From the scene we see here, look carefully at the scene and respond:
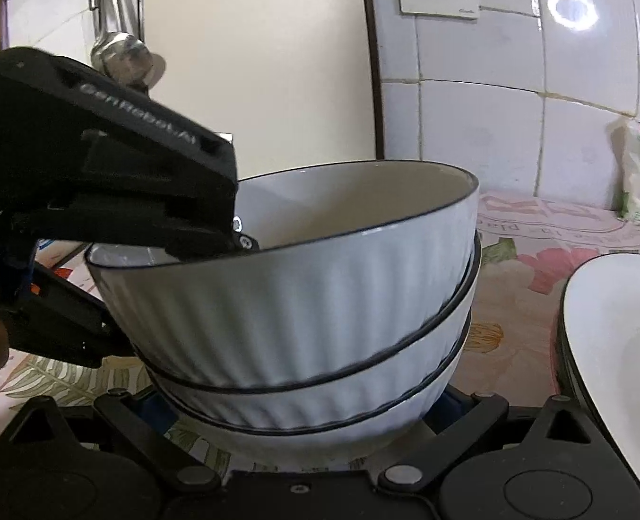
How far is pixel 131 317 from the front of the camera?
0.229 ft

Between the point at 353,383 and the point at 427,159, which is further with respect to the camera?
the point at 427,159

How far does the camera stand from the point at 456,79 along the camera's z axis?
1.109ft

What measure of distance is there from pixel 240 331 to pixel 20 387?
0.234m

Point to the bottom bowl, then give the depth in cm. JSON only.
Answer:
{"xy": [327, 434], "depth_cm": 7.9}

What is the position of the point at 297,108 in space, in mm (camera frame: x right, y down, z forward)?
(-22, -160, 346)

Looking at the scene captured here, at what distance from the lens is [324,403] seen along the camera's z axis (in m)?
0.074

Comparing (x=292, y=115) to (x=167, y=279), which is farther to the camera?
(x=292, y=115)

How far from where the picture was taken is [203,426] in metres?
0.081

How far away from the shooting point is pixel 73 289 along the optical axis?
5.03 inches

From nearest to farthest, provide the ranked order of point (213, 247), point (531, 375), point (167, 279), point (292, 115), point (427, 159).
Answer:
1. point (167, 279)
2. point (213, 247)
3. point (531, 375)
4. point (292, 115)
5. point (427, 159)

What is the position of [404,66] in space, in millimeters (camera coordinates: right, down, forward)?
(96, -217, 344)

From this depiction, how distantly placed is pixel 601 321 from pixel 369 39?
0.313 meters

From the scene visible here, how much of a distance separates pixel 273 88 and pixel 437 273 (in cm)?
33.6

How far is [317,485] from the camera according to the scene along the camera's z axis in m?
0.053

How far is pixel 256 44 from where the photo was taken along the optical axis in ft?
1.067

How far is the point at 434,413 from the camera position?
0.337 ft

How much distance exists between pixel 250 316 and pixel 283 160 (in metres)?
0.331
